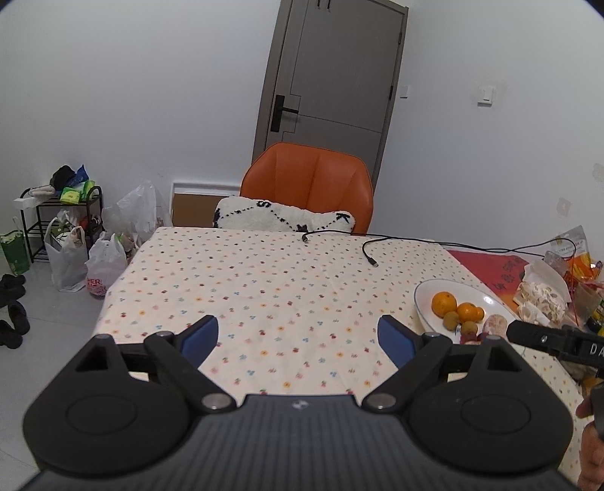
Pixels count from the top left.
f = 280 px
Input: In this picture, how far from the camera is the plate at pixel (491, 301)? (in inches) Leave out the unit.
Output: 16.2
Input: What distance is there between pixel (108, 321) and the plate at pixel (491, 301)? (in inches) Leave out the unit.
Output: 23.1
Input: How far does pixel (319, 329) lie from the point of view of this shot? (in inches) Leave out the unit.
Output: 13.8
Input: What's the depth of pixel (63, 288) in this frame? (in inches) Leave out the unit.
Output: 48.1
Input: What distance separates pixel (242, 204) from the camera? (in inches) Leave out the unit.
Output: 36.5
Input: When you look at this picture and think about how far things are from the camera, which would you say is nearer, pixel (108, 321) or pixel (389, 251)?
Output: pixel (108, 321)
Input: Which has the larger depth value, pixel (361, 150) or pixel (484, 234)?
Output: pixel (361, 150)
Input: Kindly provide the distance between pixel (63, 288) and pixel (361, 150). (in inches) Leave out the unit.
Output: 83.3
